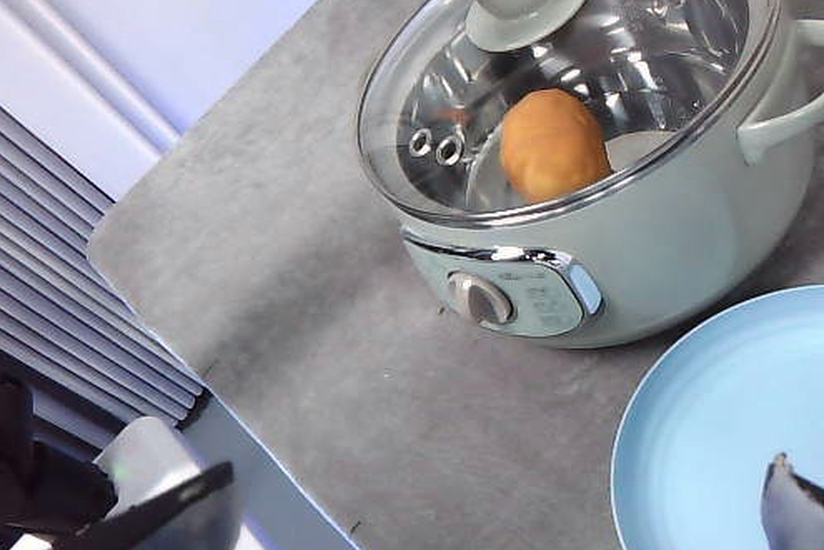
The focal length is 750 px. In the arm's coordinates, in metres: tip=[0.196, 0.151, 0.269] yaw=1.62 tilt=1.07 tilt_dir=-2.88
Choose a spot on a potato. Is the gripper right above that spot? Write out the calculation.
Potato: at (555, 142)
Going straight down, the gripper lands: below the image
Error right in the image: about -0.023 m
Error up in the image: about 0.281 m
Image right, in the arm's axes = (cos(yaw), sin(yaw)) = (cos(1.62), sin(1.62)) = (-0.049, 0.999)
Image up, in the arm's axes = (-sin(yaw), cos(yaw)) = (-0.999, -0.049)
Move = error right * image right + error up * image up = -0.023 * (-0.049, 0.999) + 0.281 * (-0.999, -0.049) = (-0.280, -0.037) m
Target = tip + move = (0.196, 0.151) + (-0.280, -0.037) = (-0.084, 0.114) m
Distance to move = sqrt((-0.280)^2 + (-0.037)^2) = 0.282 m
Lined up (within 0.02 m)? 0.282 >= 0.02, so no
